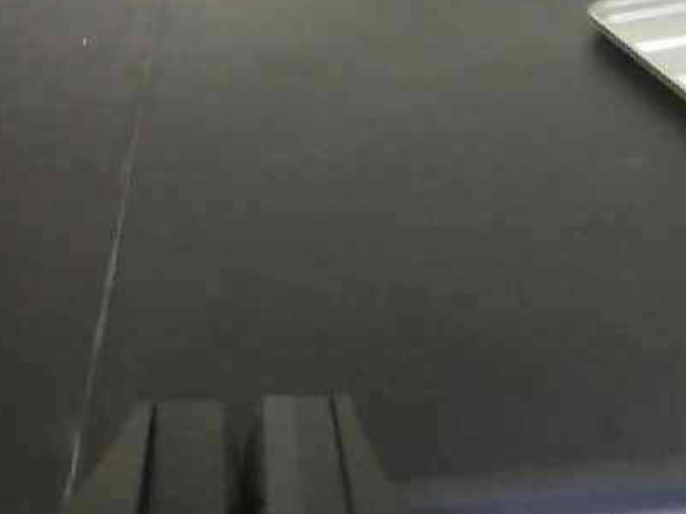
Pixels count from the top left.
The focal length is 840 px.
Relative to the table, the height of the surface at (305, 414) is 14 centimeters.
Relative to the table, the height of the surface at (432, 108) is 0 centimeters.
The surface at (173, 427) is 14 centimeters above the table.
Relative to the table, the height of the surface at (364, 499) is 15 centimeters.
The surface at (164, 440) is 14 centimeters above the table.
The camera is 22 centimeters above the table.
